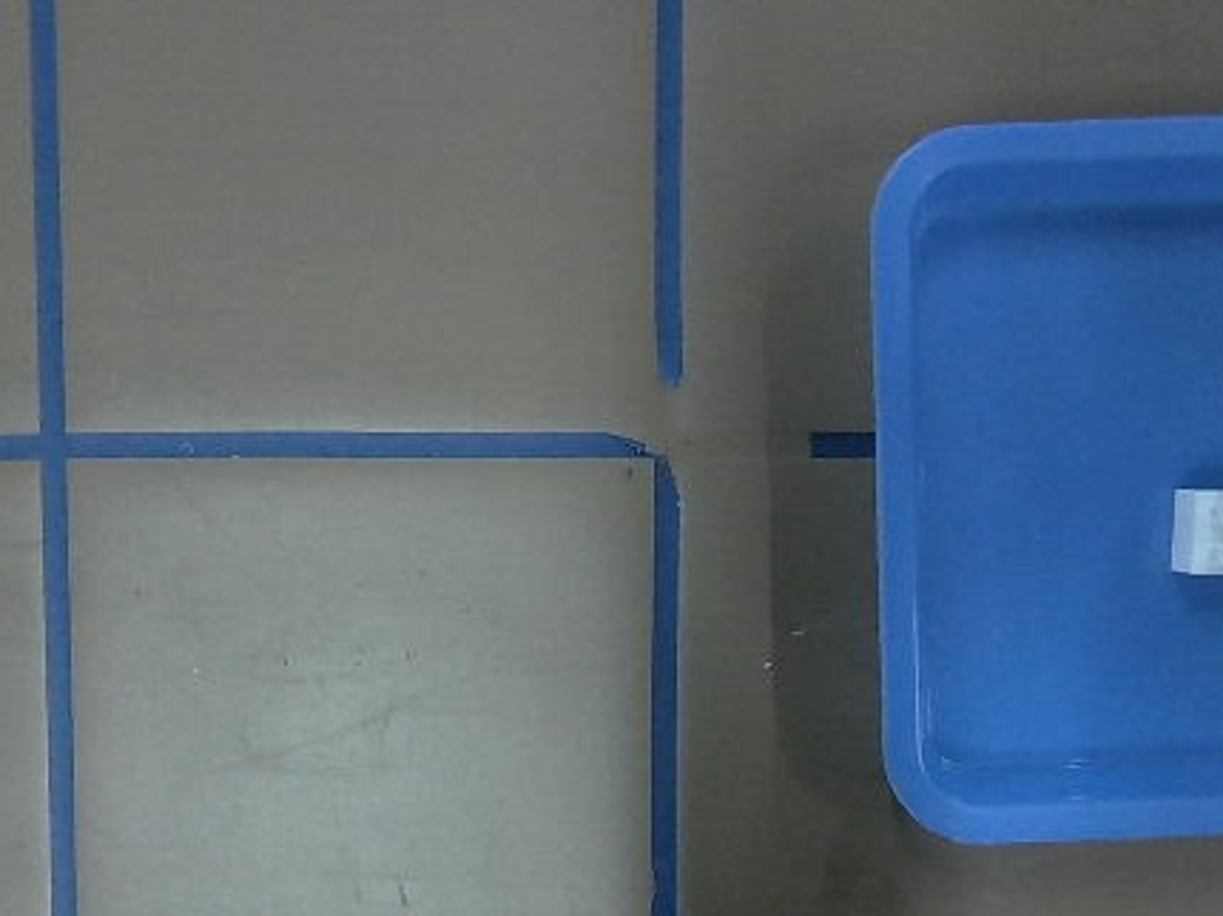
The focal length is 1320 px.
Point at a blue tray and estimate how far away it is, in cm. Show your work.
Pixel: (1133, 311)
Edges: (1179, 121), (1197, 832)
Apparent size = sqrt((1197 - 1179)**2 + (832 - 121)**2) = 711 px
Actual size ~ 26.4 cm
Distance from the camera = focal length * actual size / apparent size = 1320 * 26.4 / 711 = 49.0 cm
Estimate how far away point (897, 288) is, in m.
0.485
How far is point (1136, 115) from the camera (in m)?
0.512
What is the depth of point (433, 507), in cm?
52.3
